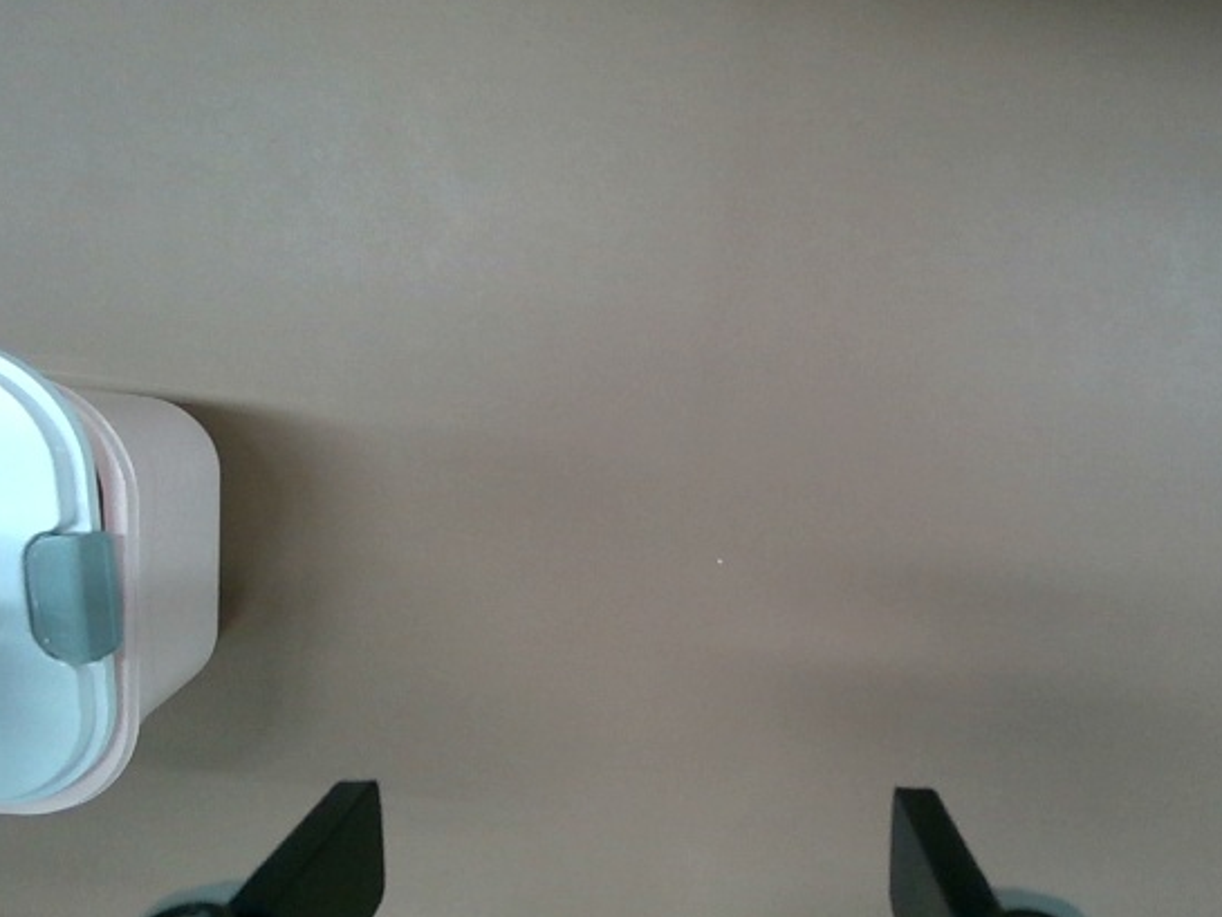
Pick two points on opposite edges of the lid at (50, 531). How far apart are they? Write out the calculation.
Physical size ≈ 21.0 cm
Edge pixels: (50, 384), (50, 792)
Apparent size = 792 − 384 = 408 px
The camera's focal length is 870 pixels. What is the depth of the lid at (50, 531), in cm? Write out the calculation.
Depth = focal length × physical size / apparent size = 870 × 21.0 / 408 = 44.8 cm
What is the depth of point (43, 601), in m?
0.424
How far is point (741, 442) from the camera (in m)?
0.567
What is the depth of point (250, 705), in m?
0.597
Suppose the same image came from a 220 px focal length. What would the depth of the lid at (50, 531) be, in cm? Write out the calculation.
Depth = focal length × physical size / apparent size = 220 × 21.0 / 408 = 11.3 cm
